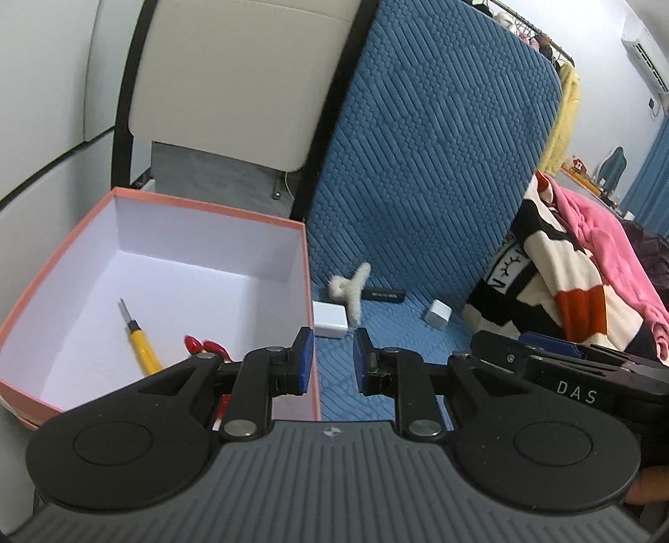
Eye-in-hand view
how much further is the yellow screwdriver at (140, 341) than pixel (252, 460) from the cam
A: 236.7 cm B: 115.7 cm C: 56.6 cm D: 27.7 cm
D

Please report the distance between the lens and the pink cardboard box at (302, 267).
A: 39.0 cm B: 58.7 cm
A

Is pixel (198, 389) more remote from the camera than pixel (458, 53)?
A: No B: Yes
A

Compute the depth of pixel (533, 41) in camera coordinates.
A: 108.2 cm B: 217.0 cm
A

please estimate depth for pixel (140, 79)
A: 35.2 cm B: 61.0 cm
A

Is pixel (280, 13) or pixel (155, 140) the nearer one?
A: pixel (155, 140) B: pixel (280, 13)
B

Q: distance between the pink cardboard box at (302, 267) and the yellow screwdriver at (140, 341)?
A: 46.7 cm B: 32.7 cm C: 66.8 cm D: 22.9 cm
D

